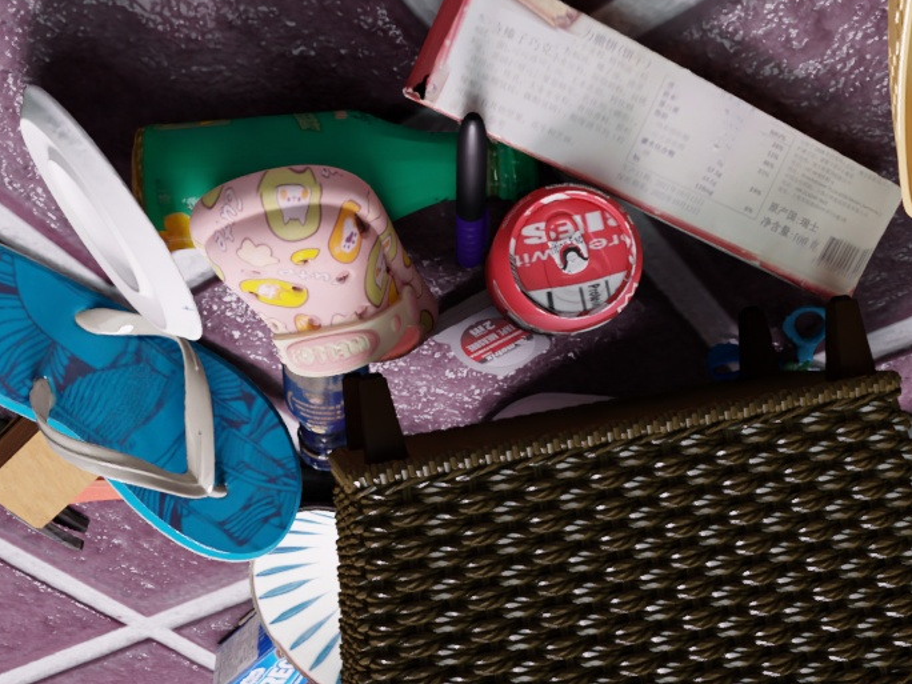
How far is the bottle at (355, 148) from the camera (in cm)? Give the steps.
Edges: (132, 191), (531, 158)
Physical size: about 21.5 cm
Apparent size = sqrt((531 - 132)^2 + (191 - 158)^2) = 400 px
Focal length: about 1220 px
Depth = focal length * physical size / apparent size = 1220 * 21.5 / 400 = 65.6 cm
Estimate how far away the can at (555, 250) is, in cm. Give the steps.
Edges: (485, 263), (643, 263)
Physical size: about 8.5 cm
Apparent size = 643 - 485 = 158 px
Depth = focal length * physical size / apparent size = 1220 * 8.5 / 158 = 65.6 cm
